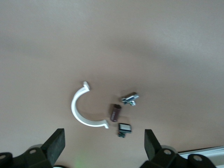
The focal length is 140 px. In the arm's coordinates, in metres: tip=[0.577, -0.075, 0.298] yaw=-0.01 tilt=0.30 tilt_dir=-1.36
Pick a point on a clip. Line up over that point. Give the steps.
Clip: pixel (74, 109)
Where the gripper would land: (103, 70)
Error right in the picture ~ -0.107 m
Error up in the picture ~ -0.137 m
Picture right, in the arm's axes = (cos(yaw), sin(yaw)) = (cos(-0.01), sin(-0.01)) = (1.000, -0.010)
Picture up, in the arm's axes = (-sin(yaw), cos(yaw)) = (0.010, 1.000)
Move = error right * picture right + error up * picture up = -0.107 * (1.000, -0.010) + (-0.137) * (0.010, 1.000) = (-0.108, -0.136) m
Target = tip + move = (0.577, -0.075) + (-0.108, -0.136) = (0.469, -0.211) m
Length of the move = sqrt((-0.108)**2 + (-0.136)**2) = 0.174 m
Already lined up (within 0.02 m)? 0.174 >= 0.02, so no
